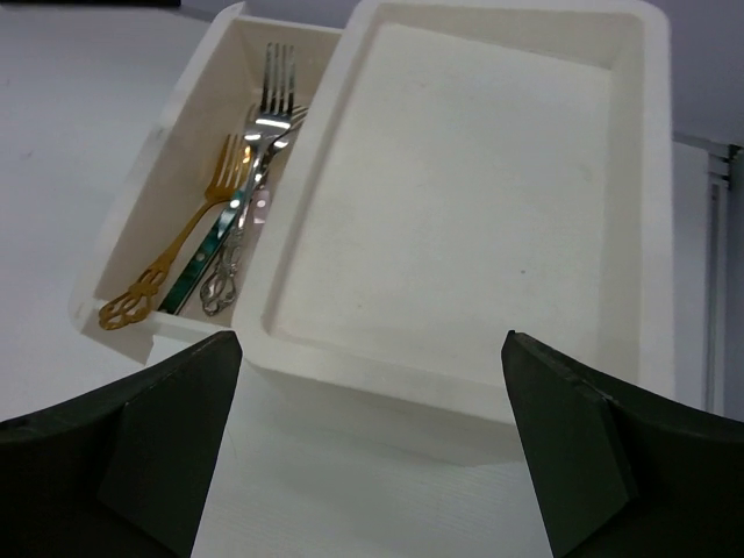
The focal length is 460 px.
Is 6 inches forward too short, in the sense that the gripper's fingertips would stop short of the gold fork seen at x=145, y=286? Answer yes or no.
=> no
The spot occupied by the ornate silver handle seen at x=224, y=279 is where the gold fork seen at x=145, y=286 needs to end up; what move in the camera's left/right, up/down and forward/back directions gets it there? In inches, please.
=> 1.4 inches to the right, then 0.2 inches up, then 1.7 inches forward
